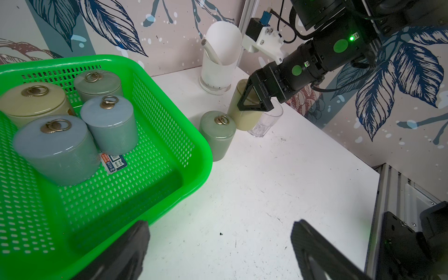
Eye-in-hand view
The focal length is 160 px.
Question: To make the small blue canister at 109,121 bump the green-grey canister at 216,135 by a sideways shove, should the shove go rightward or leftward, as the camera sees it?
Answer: rightward

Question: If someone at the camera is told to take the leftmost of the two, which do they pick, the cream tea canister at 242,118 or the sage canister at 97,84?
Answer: the sage canister

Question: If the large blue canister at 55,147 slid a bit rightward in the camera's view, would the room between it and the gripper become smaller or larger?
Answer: smaller

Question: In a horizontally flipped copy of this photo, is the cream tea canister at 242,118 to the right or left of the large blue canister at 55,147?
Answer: left

